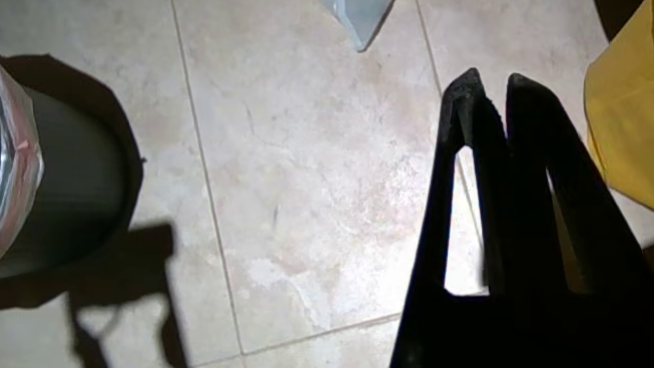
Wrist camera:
- depth gap the surface at (182, 56) vs the surface at (620, 8) (millimeters): 129
- range to the surface at (360, 140) (millimeters): 796
- the surface at (291, 210) depth from viewpoint (millimeters): 813
- the surface at (291, 210) to the surface at (40, 98) dist (millimeters): 294
